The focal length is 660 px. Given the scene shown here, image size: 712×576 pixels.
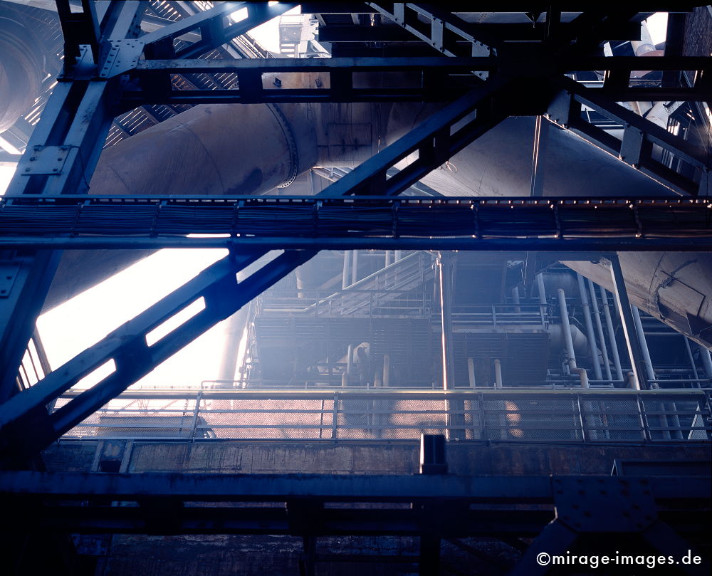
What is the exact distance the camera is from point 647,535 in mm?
2967

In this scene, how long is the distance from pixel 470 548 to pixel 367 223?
403cm

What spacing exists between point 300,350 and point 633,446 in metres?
17.7

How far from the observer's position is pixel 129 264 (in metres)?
6.34

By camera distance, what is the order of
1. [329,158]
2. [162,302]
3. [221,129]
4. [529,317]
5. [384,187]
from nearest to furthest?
[162,302], [384,187], [221,129], [329,158], [529,317]

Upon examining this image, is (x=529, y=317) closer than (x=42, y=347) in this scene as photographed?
No

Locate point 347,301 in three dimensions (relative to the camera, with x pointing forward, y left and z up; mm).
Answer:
(24219, 301, -497)

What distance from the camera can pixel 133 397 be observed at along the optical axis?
37.3 ft

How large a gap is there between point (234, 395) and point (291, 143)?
4691 millimetres

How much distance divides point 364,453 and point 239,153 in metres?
4.43

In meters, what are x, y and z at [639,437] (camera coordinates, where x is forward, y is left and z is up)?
(14.70, -6.32, -3.33)

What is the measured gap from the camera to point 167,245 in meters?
4.21

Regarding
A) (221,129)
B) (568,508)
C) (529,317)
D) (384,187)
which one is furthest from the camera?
(529,317)

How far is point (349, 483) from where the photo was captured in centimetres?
324

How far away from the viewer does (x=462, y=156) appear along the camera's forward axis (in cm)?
832

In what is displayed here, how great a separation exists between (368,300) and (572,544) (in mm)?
21382

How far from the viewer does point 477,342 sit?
22.6m

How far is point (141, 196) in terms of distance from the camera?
14.6 ft

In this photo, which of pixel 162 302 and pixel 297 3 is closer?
pixel 162 302

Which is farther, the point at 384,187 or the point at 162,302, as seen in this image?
the point at 384,187

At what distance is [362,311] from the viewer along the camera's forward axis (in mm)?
24078

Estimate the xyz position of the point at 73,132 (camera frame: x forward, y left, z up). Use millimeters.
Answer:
(4801, 2054, 1135)

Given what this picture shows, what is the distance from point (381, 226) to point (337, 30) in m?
3.67
